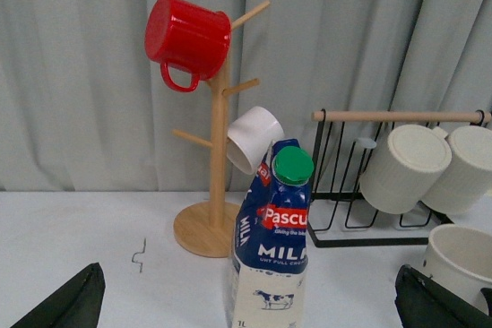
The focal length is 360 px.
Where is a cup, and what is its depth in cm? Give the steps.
Position in the image: (187, 36)
Edge pixels: (171, 88), (197, 5)
Size in pixels = √((197 - 171)² + (88 - 5)²) = 87 px
Physical size ≈ 8.6 cm
Depth = focal length × physical size / size in pixels = 360 × 8.6 / 87 = 35.6 cm
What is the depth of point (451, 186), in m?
0.452
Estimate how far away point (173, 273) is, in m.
0.459
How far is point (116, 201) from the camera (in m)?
0.608
